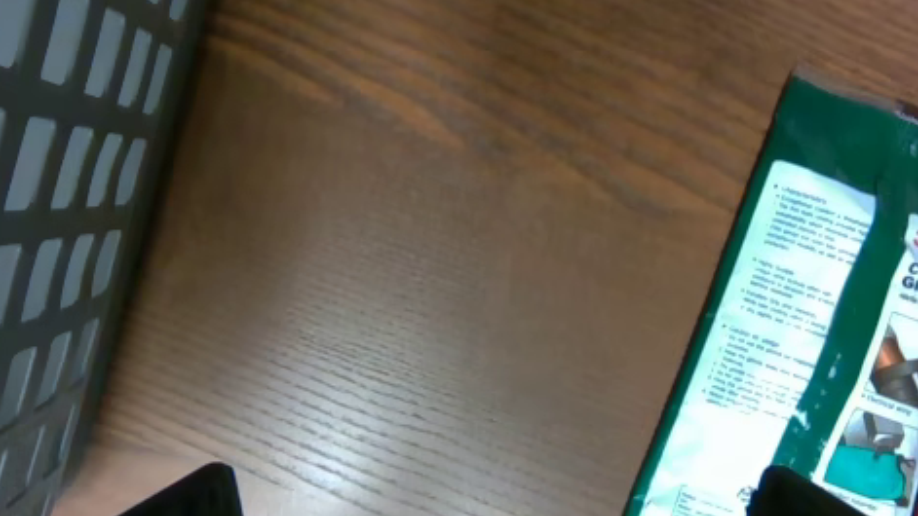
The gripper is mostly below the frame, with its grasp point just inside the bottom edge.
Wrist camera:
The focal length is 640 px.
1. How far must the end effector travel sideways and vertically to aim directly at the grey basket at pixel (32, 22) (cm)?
Left 11.1 cm and up 6.1 cm
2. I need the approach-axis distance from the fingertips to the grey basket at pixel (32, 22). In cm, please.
9.3 cm
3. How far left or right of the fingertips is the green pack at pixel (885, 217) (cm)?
Right 18.3 cm
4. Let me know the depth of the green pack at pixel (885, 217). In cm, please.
29.1 cm
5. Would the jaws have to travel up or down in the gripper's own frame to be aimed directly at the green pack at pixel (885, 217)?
Down
